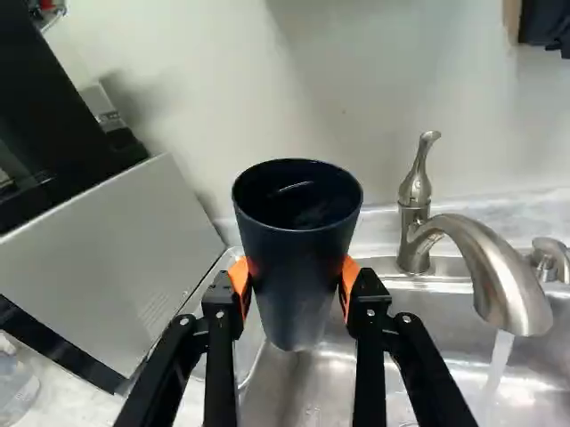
Looking through the camera, the spot at pixel column 215, row 401 is about 83 millimetres away.
Looking through the camera, the spot at pixel column 351, row 324 is about 133 millimetres away.
Looking through the camera, the spot at pixel column 412, row 139 is about 389 millimetres away.
Looking through the camera, the spot at pixel column 184, row 57 is about 411 millimetres away.
Looking through the camera, the spot at pixel column 73, row 178 is about 341 millimetres away.
Looking through the camera, the spot at pixel column 146, row 18 is about 387 millimetres away.
The photo places the spot at pixel column 354, row 368 at a depth of 483 millimetres.
Straight-line distance, the spot at pixel column 354, row 368 to the spot at pixel column 73, row 178: 660 millimetres.
